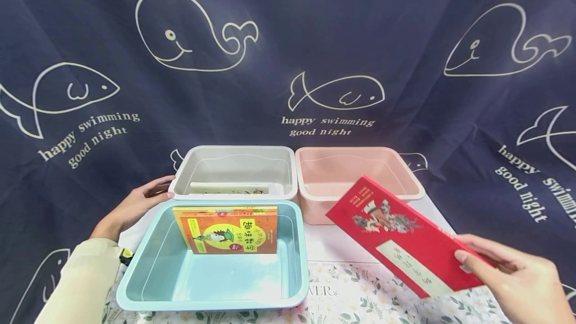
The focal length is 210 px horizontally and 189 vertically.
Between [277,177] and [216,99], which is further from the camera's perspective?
[277,177]

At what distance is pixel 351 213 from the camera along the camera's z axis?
419 mm

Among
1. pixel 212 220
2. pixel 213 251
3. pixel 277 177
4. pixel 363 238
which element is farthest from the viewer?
pixel 277 177

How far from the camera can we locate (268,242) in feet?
1.77

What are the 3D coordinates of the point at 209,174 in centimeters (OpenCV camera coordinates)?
(-25.1, 4.8, 72.6)

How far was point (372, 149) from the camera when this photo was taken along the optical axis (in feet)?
2.23

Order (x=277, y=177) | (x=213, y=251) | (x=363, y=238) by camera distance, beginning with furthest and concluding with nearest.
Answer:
(x=277, y=177)
(x=213, y=251)
(x=363, y=238)

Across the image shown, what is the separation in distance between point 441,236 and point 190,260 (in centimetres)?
54.5

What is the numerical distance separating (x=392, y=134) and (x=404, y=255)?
387 mm

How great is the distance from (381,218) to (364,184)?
0.254 ft

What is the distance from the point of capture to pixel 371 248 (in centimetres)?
42.8

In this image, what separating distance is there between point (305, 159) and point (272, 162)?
0.11 meters

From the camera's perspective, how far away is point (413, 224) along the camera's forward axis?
0.34m

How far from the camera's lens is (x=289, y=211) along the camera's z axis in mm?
488

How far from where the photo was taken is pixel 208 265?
53.7 centimetres

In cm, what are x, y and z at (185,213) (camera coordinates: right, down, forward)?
(-22.0, 13.0, 47.8)

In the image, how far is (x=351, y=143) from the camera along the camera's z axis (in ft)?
2.17

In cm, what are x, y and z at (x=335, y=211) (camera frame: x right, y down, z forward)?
(11.0, 11.6, 44.4)

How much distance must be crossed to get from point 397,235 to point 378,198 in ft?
0.27

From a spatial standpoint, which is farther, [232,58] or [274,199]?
[274,199]

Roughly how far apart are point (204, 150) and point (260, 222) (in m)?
0.32

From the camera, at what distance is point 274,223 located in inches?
19.73

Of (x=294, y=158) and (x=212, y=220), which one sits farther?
(x=294, y=158)
